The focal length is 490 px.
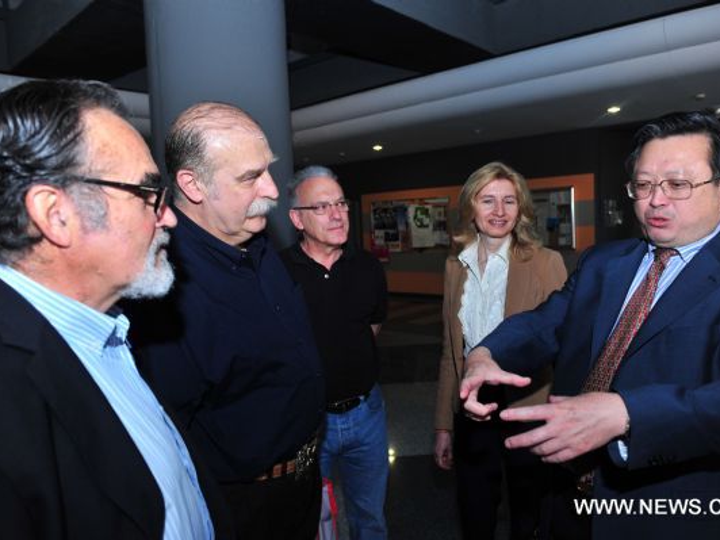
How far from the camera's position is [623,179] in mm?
8314

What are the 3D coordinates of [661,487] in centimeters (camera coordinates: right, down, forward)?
(73, 53, 117)

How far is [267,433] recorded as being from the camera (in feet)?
4.65

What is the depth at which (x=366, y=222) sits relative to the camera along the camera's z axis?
11.2 metres

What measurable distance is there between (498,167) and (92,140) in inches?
72.8

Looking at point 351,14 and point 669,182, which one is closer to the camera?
point 669,182

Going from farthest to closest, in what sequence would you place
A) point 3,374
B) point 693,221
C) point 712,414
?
1. point 693,221
2. point 712,414
3. point 3,374

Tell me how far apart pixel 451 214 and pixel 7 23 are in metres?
7.09

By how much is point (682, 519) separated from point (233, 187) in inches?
57.4

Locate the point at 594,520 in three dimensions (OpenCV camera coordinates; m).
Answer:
(0.60, 0.64, 1.25)

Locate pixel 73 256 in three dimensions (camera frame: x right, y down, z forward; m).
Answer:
(-0.51, -0.02, 0.90)

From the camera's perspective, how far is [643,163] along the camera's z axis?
1.33 metres

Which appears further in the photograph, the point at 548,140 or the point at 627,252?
the point at 548,140

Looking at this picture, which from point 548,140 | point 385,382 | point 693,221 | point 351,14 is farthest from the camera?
point 548,140

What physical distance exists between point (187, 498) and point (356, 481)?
1280 mm

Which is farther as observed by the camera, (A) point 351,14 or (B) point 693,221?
(A) point 351,14

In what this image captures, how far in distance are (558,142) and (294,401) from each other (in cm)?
798

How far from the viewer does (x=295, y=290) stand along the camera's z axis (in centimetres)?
171

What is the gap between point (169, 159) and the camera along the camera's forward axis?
1528mm

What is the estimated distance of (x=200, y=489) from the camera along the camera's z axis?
116 centimetres

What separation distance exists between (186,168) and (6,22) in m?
5.54

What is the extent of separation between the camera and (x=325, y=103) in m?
7.04

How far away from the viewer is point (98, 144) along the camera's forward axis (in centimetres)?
90
